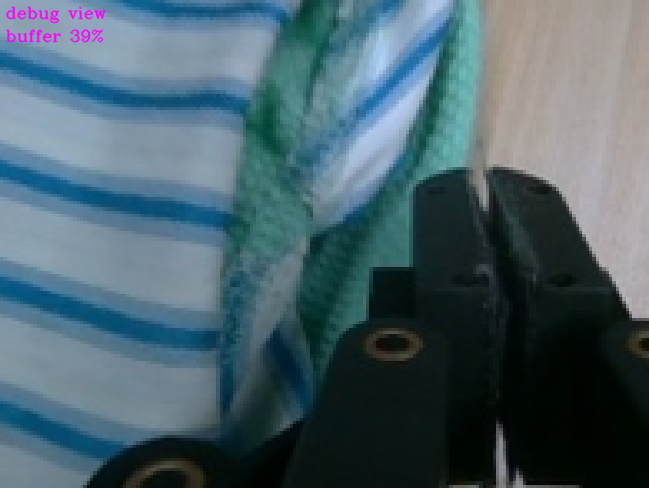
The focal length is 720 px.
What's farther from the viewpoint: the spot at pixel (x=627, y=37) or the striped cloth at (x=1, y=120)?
spot at pixel (x=627, y=37)
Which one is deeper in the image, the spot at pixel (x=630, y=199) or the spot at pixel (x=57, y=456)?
spot at pixel (x=630, y=199)
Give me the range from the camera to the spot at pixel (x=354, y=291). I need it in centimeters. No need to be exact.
10
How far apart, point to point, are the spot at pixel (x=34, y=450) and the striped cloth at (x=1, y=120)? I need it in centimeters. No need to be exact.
4
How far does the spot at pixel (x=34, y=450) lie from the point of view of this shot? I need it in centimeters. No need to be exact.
9
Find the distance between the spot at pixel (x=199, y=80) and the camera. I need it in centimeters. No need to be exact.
10
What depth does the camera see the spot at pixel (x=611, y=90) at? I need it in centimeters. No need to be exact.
14
